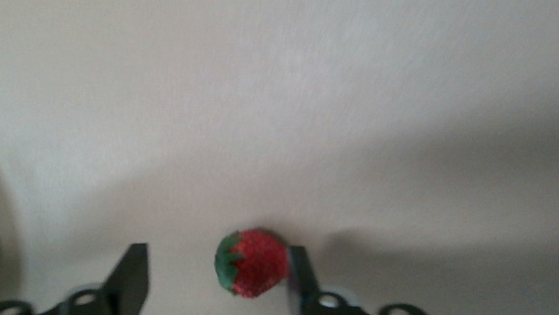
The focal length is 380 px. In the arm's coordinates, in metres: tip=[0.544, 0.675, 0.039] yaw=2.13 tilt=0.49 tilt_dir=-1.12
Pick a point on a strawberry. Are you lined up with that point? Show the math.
Strawberry: at (252, 259)
Where the gripper would land: (250, 241)
Offset right in the picture ≈ 0.004 m
Offset up in the picture ≈ -0.007 m
Picture right, in the arm's axes = (cos(yaw), sin(yaw)) = (cos(2.13), sin(2.13)) = (-0.531, 0.848)
Picture up, in the arm's axes = (-sin(yaw), cos(yaw)) = (-0.848, -0.531)
Move = offset right × picture right + offset up × picture up = 0.004 × (-0.531, 0.848) + (-0.007) × (-0.848, -0.531) = (0.004, 0.007) m
New position = tip + move = (0.544, 0.675) + (0.004, 0.007) = (0.548, 0.682) m
Distance to move = √(0.004² + 0.007²) = 0.008 m
Lined up (within 0.02 m)? 0.008 < 0.02, so yes
